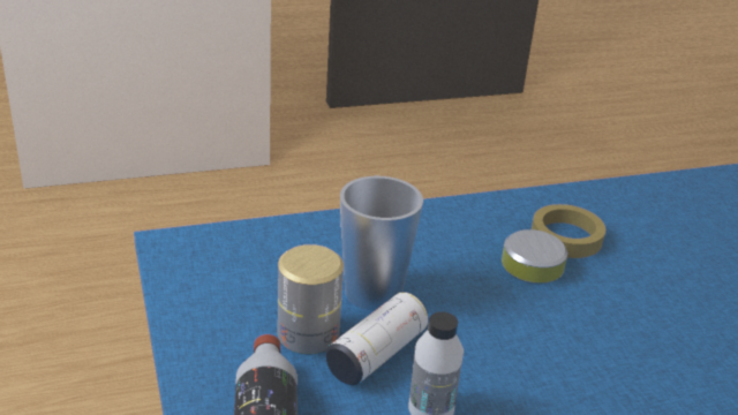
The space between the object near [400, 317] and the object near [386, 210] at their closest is 1.7 centimetres.
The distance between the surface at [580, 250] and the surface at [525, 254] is 10.3 centimetres.
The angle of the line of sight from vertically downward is 58 deg.
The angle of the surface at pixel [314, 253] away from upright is 90 deg.
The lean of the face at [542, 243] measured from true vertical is 90 deg.
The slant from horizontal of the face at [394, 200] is 85 deg.
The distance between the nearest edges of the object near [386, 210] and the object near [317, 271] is 3.5 centimetres.
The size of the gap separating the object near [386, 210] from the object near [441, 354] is 14.0 centimetres.
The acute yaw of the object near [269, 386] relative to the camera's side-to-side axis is 85 deg.
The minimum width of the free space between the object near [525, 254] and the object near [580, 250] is 0.5 centimetres.
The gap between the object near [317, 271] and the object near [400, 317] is 1.8 centimetres.
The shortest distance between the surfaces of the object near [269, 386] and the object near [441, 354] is 12.3 centimetres.
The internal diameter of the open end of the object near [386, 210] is 9.1 centimetres.
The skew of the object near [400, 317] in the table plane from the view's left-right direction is 52 deg.
